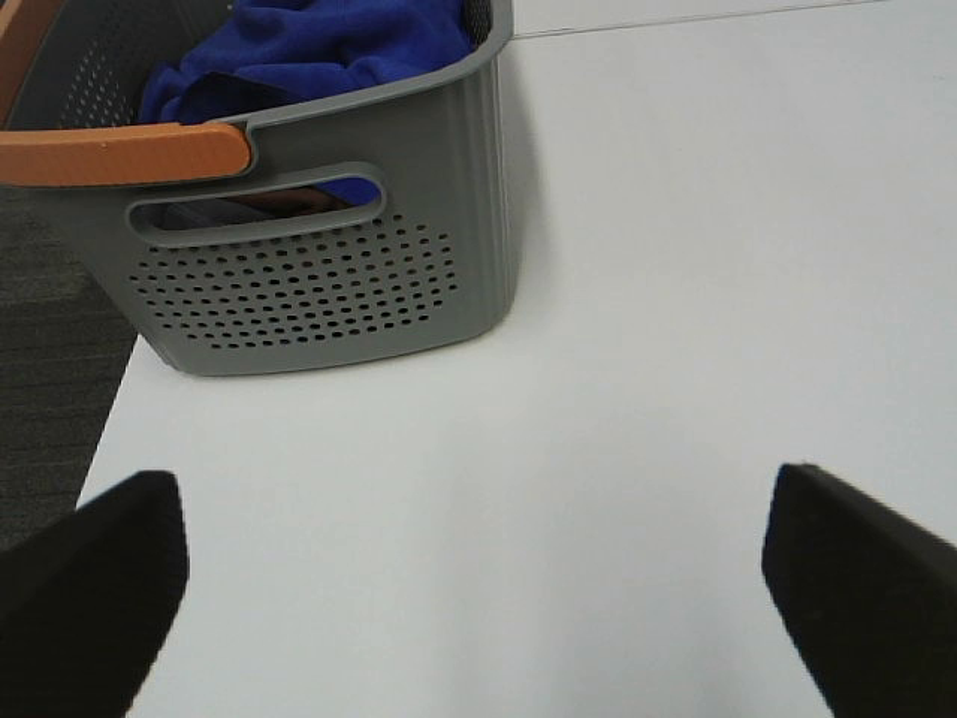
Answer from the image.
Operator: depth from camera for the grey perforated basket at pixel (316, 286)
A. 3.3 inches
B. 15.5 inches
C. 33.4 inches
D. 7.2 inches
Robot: B.
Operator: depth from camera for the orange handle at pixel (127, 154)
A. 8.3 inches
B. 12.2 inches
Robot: B.
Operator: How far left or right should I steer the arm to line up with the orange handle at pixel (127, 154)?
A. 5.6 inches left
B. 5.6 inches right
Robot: A.
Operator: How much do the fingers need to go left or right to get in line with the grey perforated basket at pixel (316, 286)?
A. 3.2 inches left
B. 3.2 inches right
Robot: A.
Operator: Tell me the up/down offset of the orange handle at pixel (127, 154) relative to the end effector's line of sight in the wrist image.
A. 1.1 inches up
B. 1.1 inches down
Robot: A.
